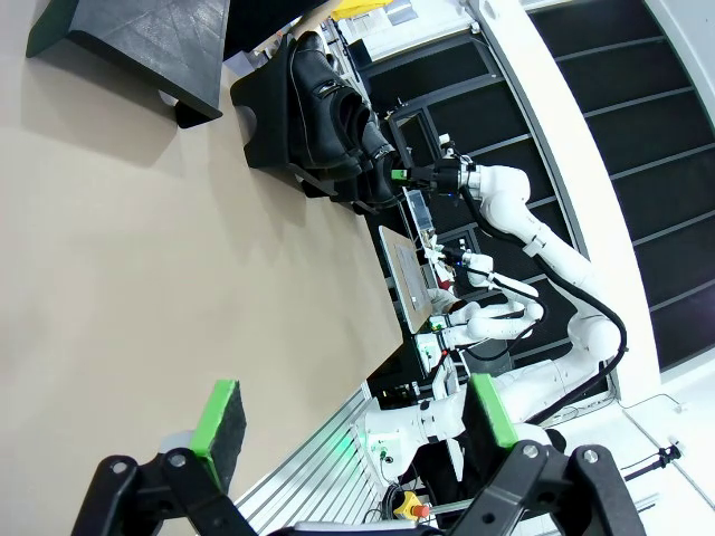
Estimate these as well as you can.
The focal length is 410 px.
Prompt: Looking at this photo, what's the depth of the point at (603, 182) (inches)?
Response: 153.7

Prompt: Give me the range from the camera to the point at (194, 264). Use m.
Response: 0.390

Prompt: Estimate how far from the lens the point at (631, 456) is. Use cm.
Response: 295.1

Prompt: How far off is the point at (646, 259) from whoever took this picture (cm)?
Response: 377.5

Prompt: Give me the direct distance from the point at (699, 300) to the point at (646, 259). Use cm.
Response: 95.9

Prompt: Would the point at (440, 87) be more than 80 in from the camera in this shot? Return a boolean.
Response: true

